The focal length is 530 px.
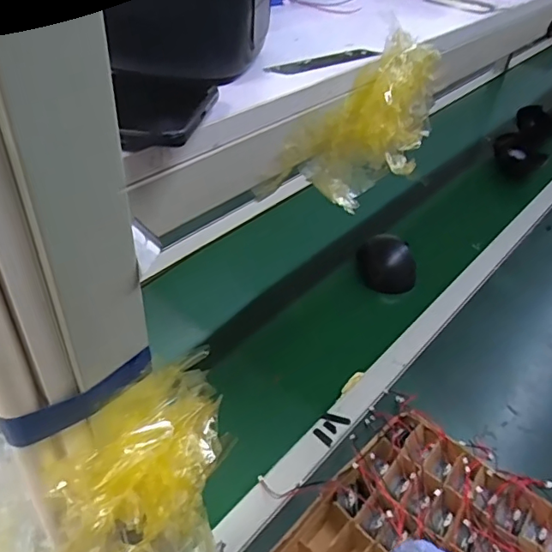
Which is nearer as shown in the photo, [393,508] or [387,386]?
[393,508]

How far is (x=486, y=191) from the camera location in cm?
142.4

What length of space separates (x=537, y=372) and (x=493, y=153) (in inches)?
28.09

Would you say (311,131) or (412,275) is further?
(412,275)

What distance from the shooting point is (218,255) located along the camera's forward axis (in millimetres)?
1080

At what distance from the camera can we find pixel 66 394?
10.09 inches

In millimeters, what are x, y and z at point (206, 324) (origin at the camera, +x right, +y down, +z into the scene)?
(-111, 77, 844)

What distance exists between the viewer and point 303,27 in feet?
1.474

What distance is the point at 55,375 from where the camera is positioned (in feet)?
0.803

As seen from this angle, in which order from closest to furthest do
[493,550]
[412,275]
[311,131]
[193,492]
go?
[193,492] → [311,131] → [493,550] → [412,275]

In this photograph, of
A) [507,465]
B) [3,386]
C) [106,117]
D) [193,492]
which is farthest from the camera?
[507,465]

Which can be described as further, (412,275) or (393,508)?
(412,275)

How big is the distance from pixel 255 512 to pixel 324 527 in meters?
0.086

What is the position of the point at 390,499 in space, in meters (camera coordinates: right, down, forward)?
(0.132, 0.258, 0.612)

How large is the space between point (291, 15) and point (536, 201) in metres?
1.087

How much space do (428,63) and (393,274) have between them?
2.105ft

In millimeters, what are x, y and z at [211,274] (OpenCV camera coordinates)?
(-123, -2, 1004)

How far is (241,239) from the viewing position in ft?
3.678

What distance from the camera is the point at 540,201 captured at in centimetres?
134.2

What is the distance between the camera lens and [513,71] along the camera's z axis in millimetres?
1977

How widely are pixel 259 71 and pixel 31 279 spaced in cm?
22.6

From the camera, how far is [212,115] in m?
0.300

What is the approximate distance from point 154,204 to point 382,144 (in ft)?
0.641
